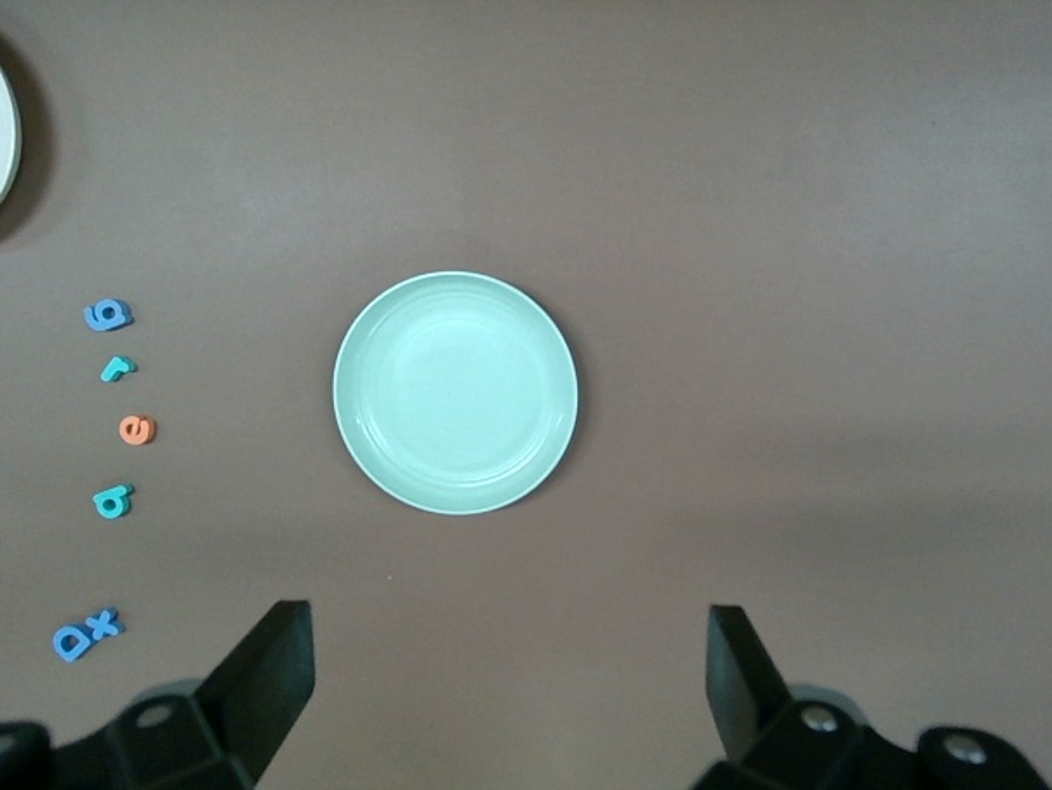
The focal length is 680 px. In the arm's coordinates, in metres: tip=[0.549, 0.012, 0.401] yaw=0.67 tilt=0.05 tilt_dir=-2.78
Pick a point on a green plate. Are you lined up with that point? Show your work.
Green plate: at (454, 381)
Spot straight below the gripper: (563, 399)
Gap right in the image ≈ -0.091 m
Gap up in the image ≈ 0.014 m
Image right, in the arm's axes = (cos(yaw), sin(yaw)) = (cos(0.67), sin(0.67)) = (0.784, 0.621)
Image up, in the arm's axes = (-sin(yaw), cos(yaw)) = (-0.621, 0.784)
Move = gap right * image right + gap up * image up = -0.091 * (0.784, 0.621) + 0.014 * (-0.621, 0.784) = (-0.080, -0.046) m
New position = tip + move = (0.549, 0.012) + (-0.080, -0.046) = (0.469, -0.034) m
Distance to move = sqrt((-0.080)^2 + (-0.046)^2) = 0.092 m
Lined up (within 0.02 m)? 0.092 >= 0.02, so no
